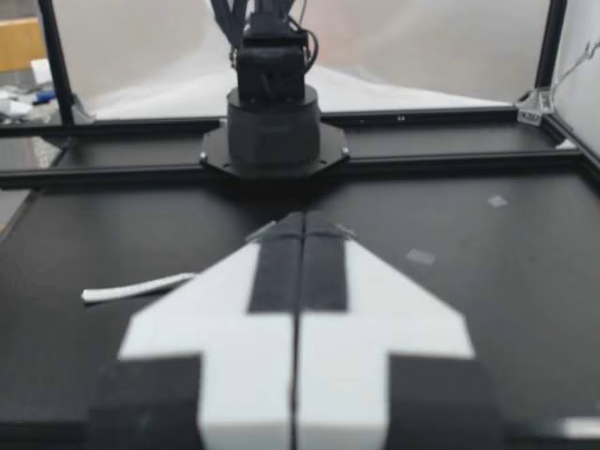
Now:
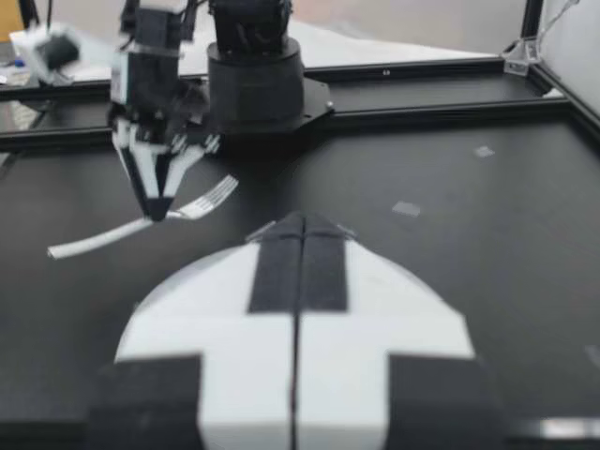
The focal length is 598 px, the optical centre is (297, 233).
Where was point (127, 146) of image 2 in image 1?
moved
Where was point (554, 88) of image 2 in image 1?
[567, 139]
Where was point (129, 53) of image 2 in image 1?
moved
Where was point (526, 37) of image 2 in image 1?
[540, 88]
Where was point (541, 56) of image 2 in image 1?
[554, 107]
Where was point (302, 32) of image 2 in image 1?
[317, 76]
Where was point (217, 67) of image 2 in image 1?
[237, 113]
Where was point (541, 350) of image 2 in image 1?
[553, 407]
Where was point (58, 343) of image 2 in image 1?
[74, 384]
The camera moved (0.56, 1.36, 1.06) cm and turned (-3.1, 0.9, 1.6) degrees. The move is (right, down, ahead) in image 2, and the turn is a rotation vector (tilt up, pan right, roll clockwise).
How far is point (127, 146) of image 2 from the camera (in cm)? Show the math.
In image 1: it moved, so can't triangulate
Estimated depth ≈ 52.1 cm
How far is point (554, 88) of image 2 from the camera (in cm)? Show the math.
In image 1: (567, 139)
Lens distortion: small
With the camera's turn undone = (567, 139) rotated by (3.1, -0.9, -1.6) degrees = (555, 99)
Shift in y = 99 - 88 = 11 px
Pixels from centre = 99 - 233 = -134 px
Depth = (focal length × move down - pixels from centre × move ahead) / shift = (598 × 1.36 - (-134) × 1.06) / 11 = (813.28 - (-142.04)) / 11 = 955.32 / 11 = 86.8 cm
